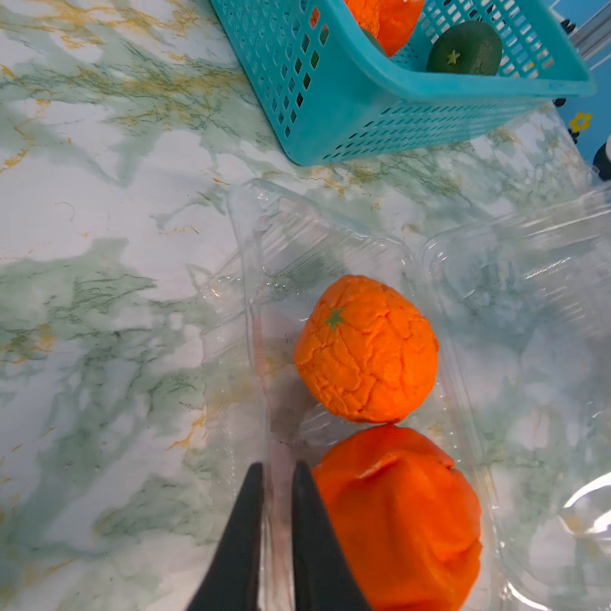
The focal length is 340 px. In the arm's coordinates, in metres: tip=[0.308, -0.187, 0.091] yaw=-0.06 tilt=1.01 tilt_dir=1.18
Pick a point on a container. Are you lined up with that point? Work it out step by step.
Container: pixel (583, 410)
Going straight down, the gripper lands at: (194, 475)
Offset right in the picture ≈ 0.358 m
Offset up in the picture ≈ 0.045 m
Picture right, in the arm's axes = (cos(yaw), sin(yaw)) = (cos(-0.06), sin(-0.06)) = (0.998, -0.060)
Picture up, in the arm's axes = (-sin(yaw), cos(yaw)) = (0.060, 0.998)
Move = offset right × picture right + offset up × picture up = 0.358 × (0.998, -0.060) + 0.045 × (0.060, 0.998) = (0.360, 0.023) m
Goal = tip + move = (0.308, -0.187) + (0.360, 0.023) = (0.668, -0.164) m
Distance to move = √(0.360² + 0.023²) = 0.361 m
Lined up (within 0.02 m)? 0.361 ≥ 0.02, so no
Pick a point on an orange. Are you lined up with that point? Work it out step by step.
Orange: pixel (365, 357)
Going straight down, the gripper lands at: (194, 475)
Offset right in the picture ≈ 0.052 m
Offset up in the picture ≈ 0.042 m
Picture right, in the arm's axes = (cos(yaw), sin(yaw)) = (cos(-0.06), sin(-0.06)) = (0.998, -0.060)
Picture up, in the arm's axes = (-sin(yaw), cos(yaw)) = (0.060, 0.998)
Move = offset right × picture right + offset up × picture up = 0.052 × (0.998, -0.060) + 0.042 × (0.060, 0.998) = (0.054, 0.039) m
Goal = tip + move = (0.308, -0.187) + (0.054, 0.039) = (0.362, -0.148) m
Distance to move = √(0.054² + 0.039²) = 0.067 m
Lined up (within 0.02 m)? 0.067 ≥ 0.02, so no
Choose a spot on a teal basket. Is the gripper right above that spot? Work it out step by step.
Teal basket: pixel (349, 103)
Going straight down, the gripper lands at: (194, 475)
Offset right in the picture ≈ 0.049 m
Offset up in the picture ≈ 0.174 m
Picture right, in the arm's axes = (cos(yaw), sin(yaw)) = (cos(-0.06), sin(-0.06)) = (0.998, -0.060)
Picture up, in the arm's axes = (-sin(yaw), cos(yaw)) = (0.060, 0.998)
Move = offset right × picture right + offset up × picture up = 0.049 × (0.998, -0.060) + 0.174 × (0.060, 0.998) = (0.059, 0.171) m
Goal = tip + move = (0.308, -0.187) + (0.059, 0.171) = (0.367, -0.016) m
Distance to move = √(0.059² + 0.171²) = 0.181 m
Lined up (within 0.02 m)? 0.181 ≥ 0.02, so no
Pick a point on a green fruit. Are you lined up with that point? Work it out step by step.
Green fruit: pixel (467, 49)
Going straight down, the gripper lands at: (194, 475)
Offset right in the picture ≈ 0.225 m
Offset up in the picture ≈ 0.358 m
Picture right, in the arm's axes = (cos(yaw), sin(yaw)) = (cos(-0.06), sin(-0.06)) = (0.998, -0.060)
Picture up, in the arm's axes = (-sin(yaw), cos(yaw)) = (0.060, 0.998)
Move = offset right × picture right + offset up × picture up = 0.225 × (0.998, -0.060) + 0.358 × (0.060, 0.998) = (0.246, 0.344) m
Goal = tip + move = (0.308, -0.187) + (0.246, 0.344) = (0.554, 0.157) m
Distance to move = √(0.246² + 0.344²) = 0.423 m
Lined up (within 0.02 m)? 0.423 ≥ 0.02, so no
